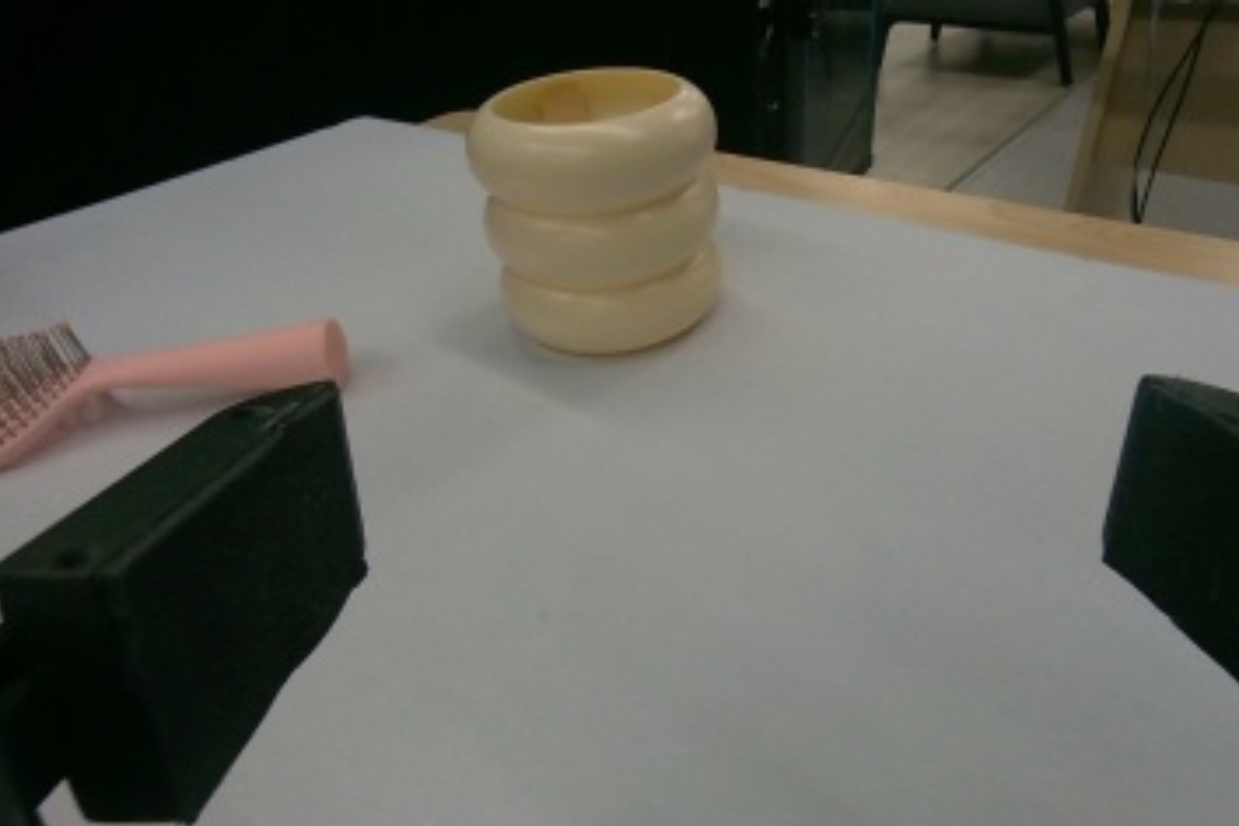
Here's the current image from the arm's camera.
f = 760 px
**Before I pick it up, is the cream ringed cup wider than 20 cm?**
no

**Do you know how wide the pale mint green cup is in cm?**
I don't see a pale mint green cup.

